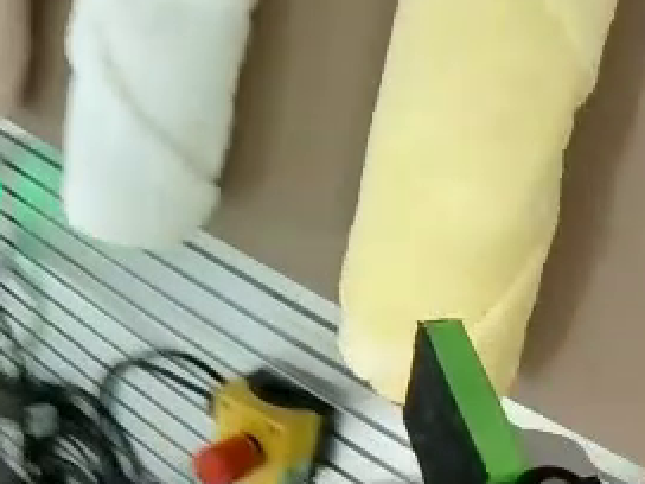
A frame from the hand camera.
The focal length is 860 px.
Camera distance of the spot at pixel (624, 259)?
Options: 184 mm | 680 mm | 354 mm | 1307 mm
354 mm
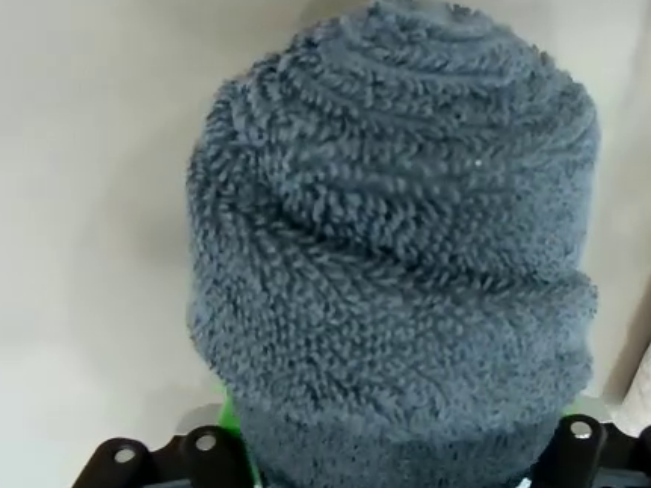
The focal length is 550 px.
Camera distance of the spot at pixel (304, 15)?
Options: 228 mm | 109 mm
109 mm
